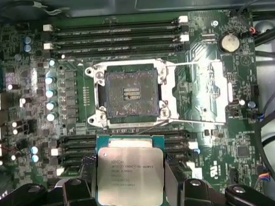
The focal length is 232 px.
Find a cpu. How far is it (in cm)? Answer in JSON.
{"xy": [129, 170], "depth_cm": 15.0}
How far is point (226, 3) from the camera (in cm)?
25.0
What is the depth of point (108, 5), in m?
0.234
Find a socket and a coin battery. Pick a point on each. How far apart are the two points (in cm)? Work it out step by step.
Socket: pixel (129, 92), depth ~ 26.0 cm
Coin battery: pixel (229, 42), depth ~ 25.6 cm
Offset in the image plane ~ 12.5 cm
Depth offset = 26.0 - 25.6 = 0.4 cm
Total distance = sqrt(offset in the image plane**2 + depth offset**2) = sqrt(12.5**2 + 0.4**2) = 12.5 cm
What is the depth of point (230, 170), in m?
0.258
